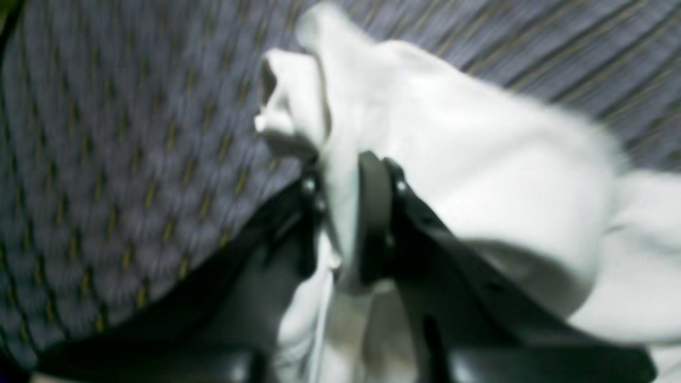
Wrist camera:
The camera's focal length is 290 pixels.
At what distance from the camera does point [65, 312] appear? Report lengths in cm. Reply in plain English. Point [65, 312] lies at roughly 17.3 centimetres from the camera.
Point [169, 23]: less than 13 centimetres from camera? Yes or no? No
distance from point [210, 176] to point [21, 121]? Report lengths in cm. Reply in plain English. The real-world distance between point [210, 176] and point [21, 121] is approximately 14.0 centimetres.
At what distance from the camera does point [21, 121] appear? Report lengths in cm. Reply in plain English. The distance between the lens and point [21, 121] is 19.1 centimetres.
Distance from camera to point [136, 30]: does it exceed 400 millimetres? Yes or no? No
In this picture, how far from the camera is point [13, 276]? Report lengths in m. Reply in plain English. The depth of point [13, 276] is 0.177 metres.
